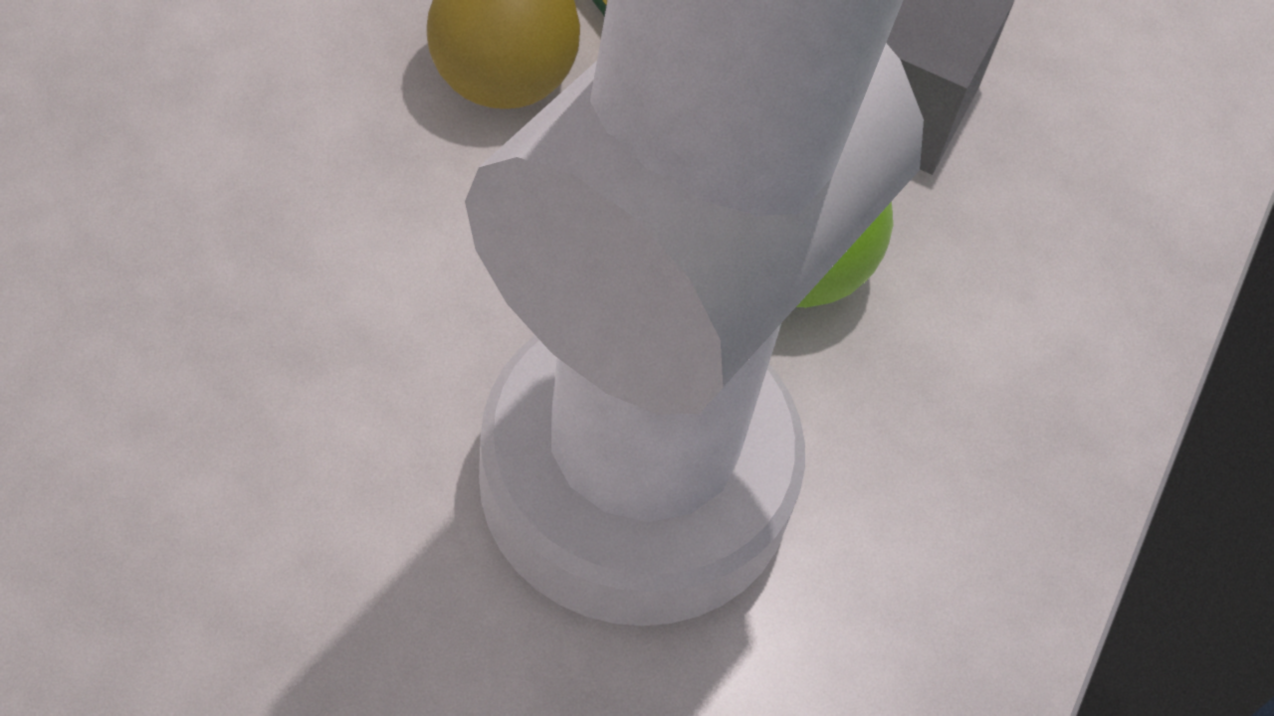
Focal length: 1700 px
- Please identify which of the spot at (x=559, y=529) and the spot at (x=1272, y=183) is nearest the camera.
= spot at (x=559, y=529)
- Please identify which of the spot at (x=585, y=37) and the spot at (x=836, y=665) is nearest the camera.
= spot at (x=836, y=665)
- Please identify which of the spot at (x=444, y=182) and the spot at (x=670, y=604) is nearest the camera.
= spot at (x=670, y=604)
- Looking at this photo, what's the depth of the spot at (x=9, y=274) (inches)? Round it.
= 23
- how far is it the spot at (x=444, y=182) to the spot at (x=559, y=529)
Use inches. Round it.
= 7
